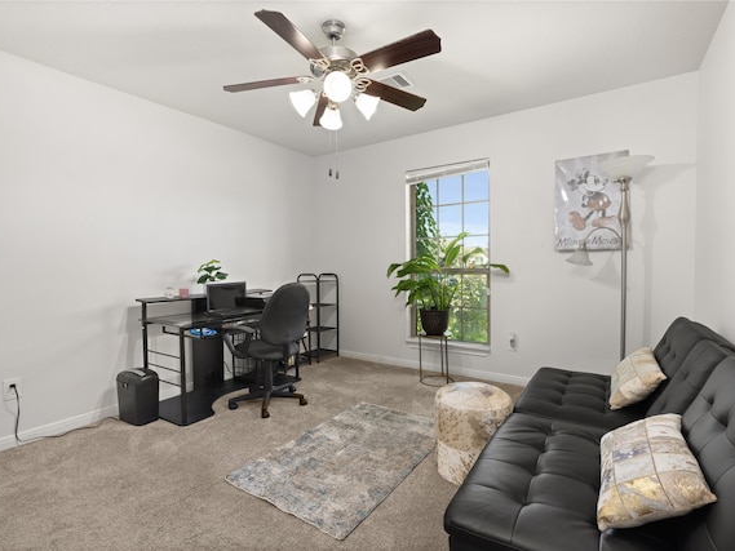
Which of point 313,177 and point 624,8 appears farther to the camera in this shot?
point 313,177

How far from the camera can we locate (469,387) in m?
2.31

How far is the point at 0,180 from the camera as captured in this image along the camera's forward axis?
257 centimetres

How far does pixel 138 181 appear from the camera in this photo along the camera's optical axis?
329 cm

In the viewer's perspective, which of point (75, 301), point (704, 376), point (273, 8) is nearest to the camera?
point (704, 376)

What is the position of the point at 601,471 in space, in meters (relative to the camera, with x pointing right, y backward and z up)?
(0.82, -1.35, -0.69)

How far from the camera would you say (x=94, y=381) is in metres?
3.03

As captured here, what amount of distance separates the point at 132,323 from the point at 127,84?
1.88 metres

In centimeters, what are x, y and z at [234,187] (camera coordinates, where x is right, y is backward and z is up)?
(-138, -410, 92)

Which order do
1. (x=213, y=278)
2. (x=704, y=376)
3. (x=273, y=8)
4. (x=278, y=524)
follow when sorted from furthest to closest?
1. (x=213, y=278)
2. (x=273, y=8)
3. (x=278, y=524)
4. (x=704, y=376)

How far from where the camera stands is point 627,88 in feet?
10.2

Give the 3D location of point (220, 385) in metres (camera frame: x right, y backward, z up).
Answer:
(-1.41, -3.78, -1.06)

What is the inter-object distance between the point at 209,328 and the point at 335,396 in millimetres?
1216

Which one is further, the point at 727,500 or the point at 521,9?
the point at 521,9

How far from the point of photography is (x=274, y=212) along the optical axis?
4.56 metres

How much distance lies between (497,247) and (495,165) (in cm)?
79

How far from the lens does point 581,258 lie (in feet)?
10.3

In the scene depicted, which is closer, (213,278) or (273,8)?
(273,8)

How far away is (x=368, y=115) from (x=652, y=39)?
186 cm

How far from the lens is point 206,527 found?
1.79m

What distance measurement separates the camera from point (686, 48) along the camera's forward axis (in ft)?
8.29

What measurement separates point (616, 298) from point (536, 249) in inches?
30.2

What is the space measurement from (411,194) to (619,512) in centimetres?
373
